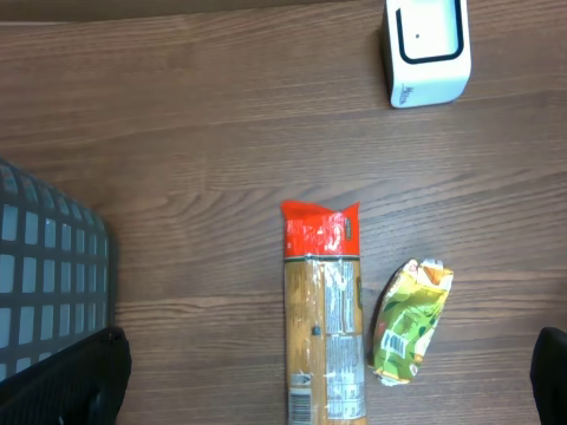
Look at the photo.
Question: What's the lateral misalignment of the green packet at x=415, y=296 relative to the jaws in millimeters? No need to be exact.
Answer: Right: 96 mm

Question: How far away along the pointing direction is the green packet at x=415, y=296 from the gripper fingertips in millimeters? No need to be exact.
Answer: 253 mm

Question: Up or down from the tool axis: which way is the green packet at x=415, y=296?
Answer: Down

